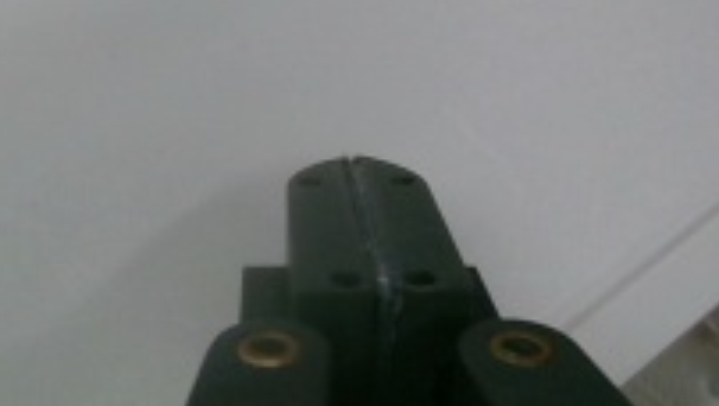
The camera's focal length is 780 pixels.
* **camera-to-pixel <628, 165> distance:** 0.13m
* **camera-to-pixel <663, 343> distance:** 0.11m
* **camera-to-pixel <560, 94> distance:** 0.13m
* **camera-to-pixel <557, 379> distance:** 0.07m
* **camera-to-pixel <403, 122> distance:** 0.13m
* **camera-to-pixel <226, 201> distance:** 0.12m
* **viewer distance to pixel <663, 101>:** 0.13m
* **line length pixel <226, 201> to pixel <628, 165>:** 0.06m
